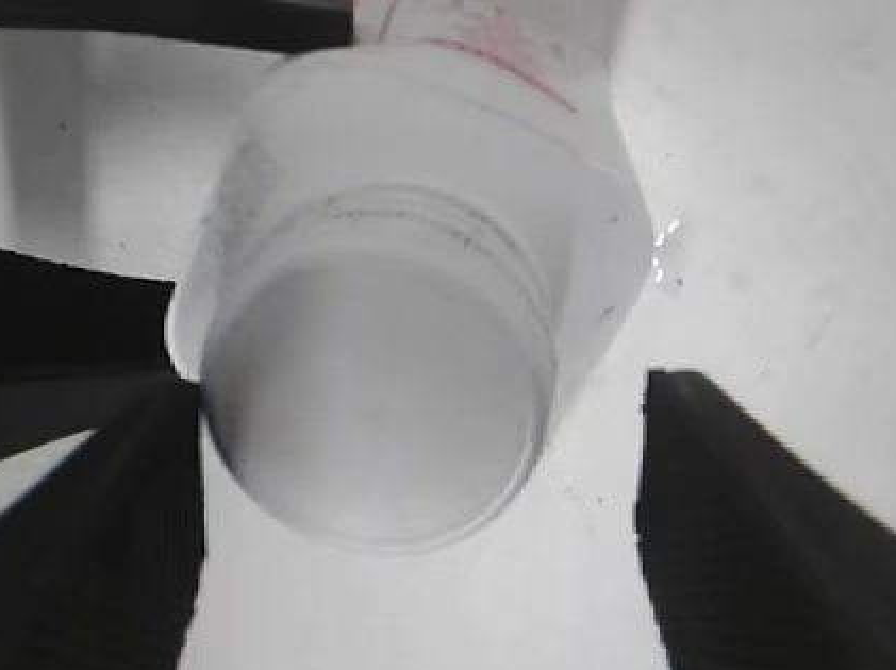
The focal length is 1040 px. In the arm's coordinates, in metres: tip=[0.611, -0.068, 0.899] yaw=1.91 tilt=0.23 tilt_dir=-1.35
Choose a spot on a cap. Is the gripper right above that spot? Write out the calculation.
Cap: at (375, 403)
Spot straight below the gripper: (425, 452)
Offset right in the image ~ -0.003 m
Offset up in the image ~ 0.013 m
Image right, in the arm's axes = (cos(yaw), sin(yaw)) = (cos(1.91), sin(1.91)) = (-0.333, 0.943)
Image up, in the arm's axes = (-sin(yaw), cos(yaw)) = (-0.943, -0.333)
Move = offset right * image right + offset up * image up = -0.003 * (-0.333, 0.943) + 0.013 * (-0.943, -0.333) = (-0.011, -0.007) m
New position = tip + move = (0.611, -0.068) + (-0.011, -0.007) = (0.600, -0.075) m
Distance to move = sqrt((-0.011)**2 + (-0.007)**2) = 0.013 m
Lined up (within 0.02 m)? 0.013 < 0.02, so yes
